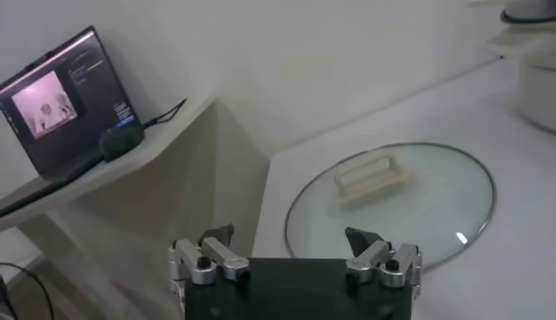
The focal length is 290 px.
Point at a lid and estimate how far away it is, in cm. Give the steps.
Position in the image: (410, 191)
Edge pixels: (299, 194), (493, 211)
Size in the image = √((493 − 299)² + (211 − 194)²) = 195 px
Real size ≈ 27.6 cm
Depth = focal length × real size ÷ size in the image = 290 × 27.6 ÷ 195 = 41.0 cm
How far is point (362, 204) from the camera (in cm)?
40.8
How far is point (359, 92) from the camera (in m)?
0.652
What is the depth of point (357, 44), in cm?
60.6
